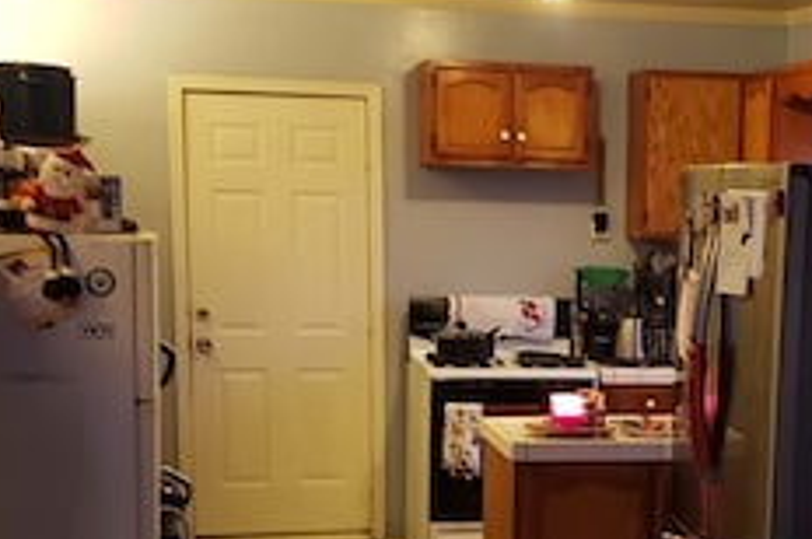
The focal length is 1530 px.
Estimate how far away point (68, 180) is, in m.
4.293
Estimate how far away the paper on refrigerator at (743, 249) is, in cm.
384.0
